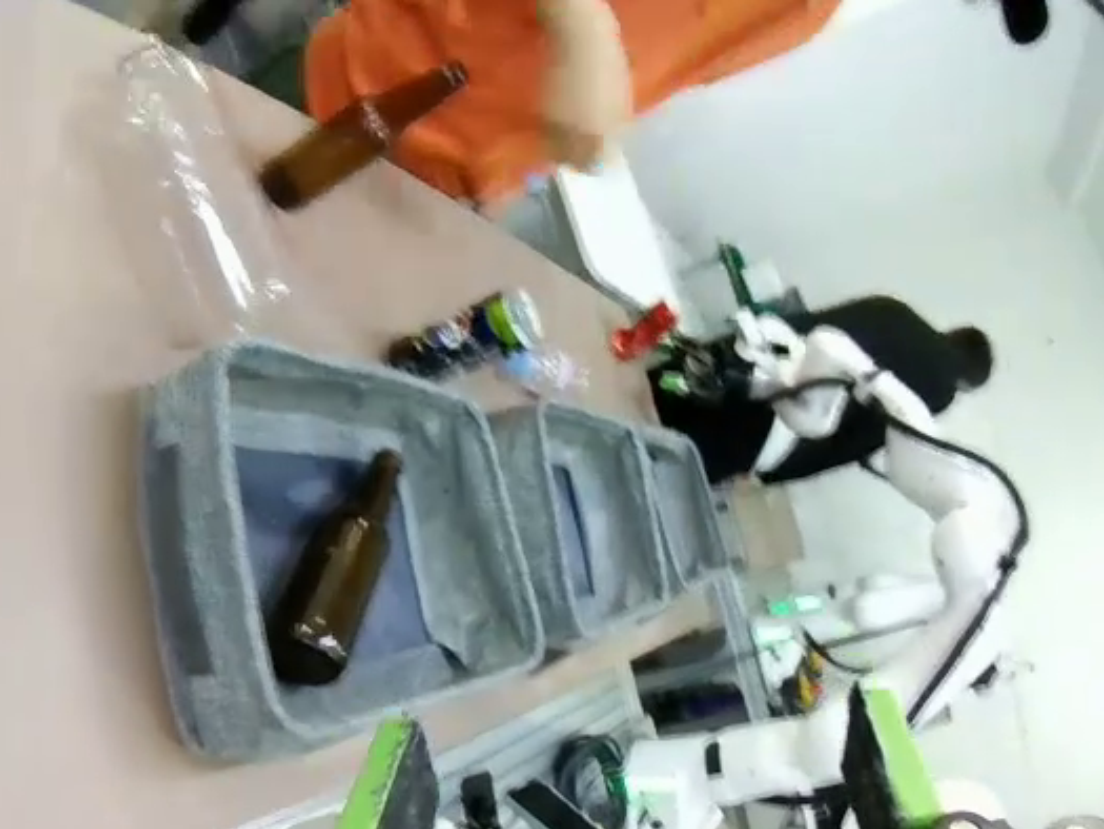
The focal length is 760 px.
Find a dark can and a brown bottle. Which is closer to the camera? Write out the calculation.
Dark can: pixel (499, 327), depth: about 61.9 cm
Brown bottle: pixel (360, 135), depth: about 54.5 cm
Compare the depths: 54.5 < 61.9
Closer to the camera: brown bottle
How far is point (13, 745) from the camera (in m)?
0.304
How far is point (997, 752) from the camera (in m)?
2.816
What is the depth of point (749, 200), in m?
3.402
